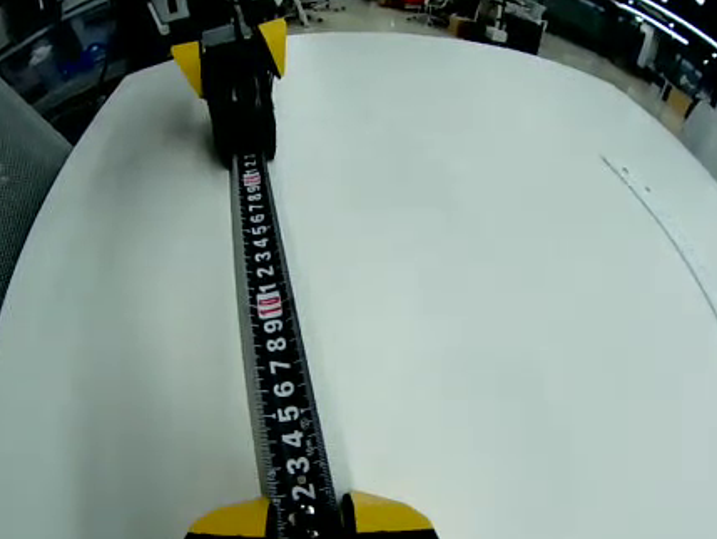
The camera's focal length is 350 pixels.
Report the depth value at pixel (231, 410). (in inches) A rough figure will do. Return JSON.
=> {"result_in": 5}
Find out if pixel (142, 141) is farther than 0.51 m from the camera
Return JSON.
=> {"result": false}
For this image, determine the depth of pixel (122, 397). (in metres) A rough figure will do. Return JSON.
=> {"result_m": 0.13}
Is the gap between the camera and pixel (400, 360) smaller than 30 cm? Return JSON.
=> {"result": true}
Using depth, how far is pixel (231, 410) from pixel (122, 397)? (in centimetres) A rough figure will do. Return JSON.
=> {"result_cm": 6}
